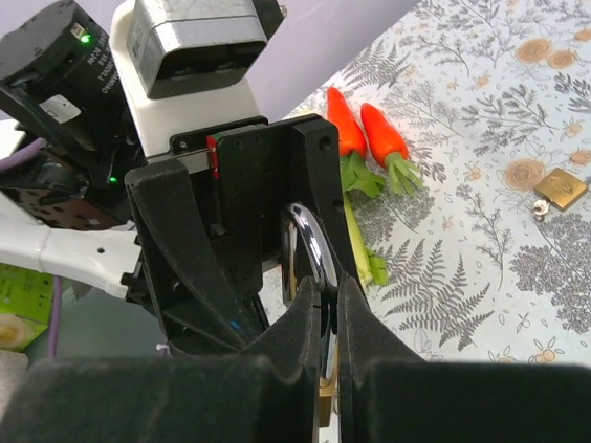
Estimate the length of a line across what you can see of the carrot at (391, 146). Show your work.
True size ≈ 4.3 cm
Edges: (373, 156), (405, 140)
Size in the image = √((405 - 373)² + (156 - 140)²) = 36 px
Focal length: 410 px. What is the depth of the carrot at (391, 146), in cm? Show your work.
Distance = focal length · true size / size in the image = 410 · 4.3 / 36 = 49.0 cm
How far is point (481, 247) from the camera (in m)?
0.42
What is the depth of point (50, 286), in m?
0.81
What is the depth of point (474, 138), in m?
0.48
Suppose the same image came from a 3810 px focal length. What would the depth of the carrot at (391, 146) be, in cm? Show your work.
Distance = focal length · true size / size in the image = 3810 · 4.3 / 36 = 455.1 cm
